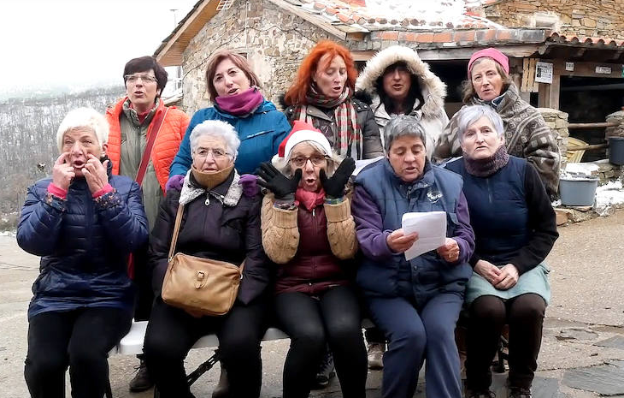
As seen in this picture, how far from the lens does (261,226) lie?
302 centimetres

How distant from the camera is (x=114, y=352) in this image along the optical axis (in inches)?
111

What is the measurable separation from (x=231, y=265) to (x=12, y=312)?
4208 mm

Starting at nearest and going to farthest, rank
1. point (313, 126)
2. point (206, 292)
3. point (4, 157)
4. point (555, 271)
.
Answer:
point (206, 292) < point (313, 126) < point (555, 271) < point (4, 157)

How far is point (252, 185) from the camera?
3065 millimetres

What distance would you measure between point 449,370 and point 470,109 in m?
1.34

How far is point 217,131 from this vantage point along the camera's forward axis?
9.96ft

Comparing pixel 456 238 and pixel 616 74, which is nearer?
pixel 456 238

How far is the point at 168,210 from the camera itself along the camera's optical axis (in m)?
3.05

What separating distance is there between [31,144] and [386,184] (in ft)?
100

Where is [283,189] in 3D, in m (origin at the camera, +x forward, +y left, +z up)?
(2.87, 0.14, 0.04)

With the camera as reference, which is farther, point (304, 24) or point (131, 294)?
point (304, 24)

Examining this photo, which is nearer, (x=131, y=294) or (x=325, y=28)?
(x=131, y=294)

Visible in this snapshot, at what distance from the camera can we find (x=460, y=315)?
313 cm

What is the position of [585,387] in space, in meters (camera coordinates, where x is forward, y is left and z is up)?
(3.31, -1.50, -1.03)

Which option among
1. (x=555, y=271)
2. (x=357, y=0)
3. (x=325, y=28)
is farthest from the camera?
(x=357, y=0)

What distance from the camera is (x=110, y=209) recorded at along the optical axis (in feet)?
9.29

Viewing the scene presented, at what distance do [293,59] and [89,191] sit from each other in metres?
8.74

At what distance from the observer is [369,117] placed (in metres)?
3.55

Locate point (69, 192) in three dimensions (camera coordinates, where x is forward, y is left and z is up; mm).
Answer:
(2915, 1187, 34)

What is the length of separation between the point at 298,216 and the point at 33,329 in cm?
135

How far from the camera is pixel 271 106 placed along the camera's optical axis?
348 cm

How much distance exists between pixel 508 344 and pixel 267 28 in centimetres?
962
